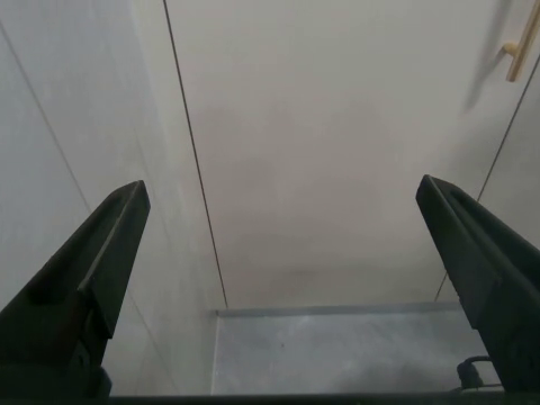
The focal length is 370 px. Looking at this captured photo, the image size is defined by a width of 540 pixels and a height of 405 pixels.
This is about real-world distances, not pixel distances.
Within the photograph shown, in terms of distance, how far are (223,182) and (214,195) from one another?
0.087ft

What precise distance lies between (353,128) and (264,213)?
17.7cm

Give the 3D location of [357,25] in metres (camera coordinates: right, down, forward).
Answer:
(0.088, -0.180, 0.375)

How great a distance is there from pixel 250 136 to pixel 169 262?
0.608 feet

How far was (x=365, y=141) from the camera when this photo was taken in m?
0.471

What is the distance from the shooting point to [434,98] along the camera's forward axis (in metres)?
0.437

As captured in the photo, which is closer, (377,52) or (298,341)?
(377,52)

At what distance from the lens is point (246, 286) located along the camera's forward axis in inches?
26.20

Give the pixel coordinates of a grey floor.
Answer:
(336, 349)

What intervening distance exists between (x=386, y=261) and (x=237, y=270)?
257mm

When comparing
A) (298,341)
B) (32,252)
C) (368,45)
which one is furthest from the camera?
(298,341)

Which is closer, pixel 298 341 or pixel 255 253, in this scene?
pixel 255 253

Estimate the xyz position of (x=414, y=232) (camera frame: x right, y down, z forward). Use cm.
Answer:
(22.9, 4.7, 59.0)

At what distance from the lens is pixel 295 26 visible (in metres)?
0.372

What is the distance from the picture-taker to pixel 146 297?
1.229ft

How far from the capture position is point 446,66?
411mm

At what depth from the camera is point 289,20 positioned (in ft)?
1.208

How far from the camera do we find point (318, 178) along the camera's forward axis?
508 millimetres
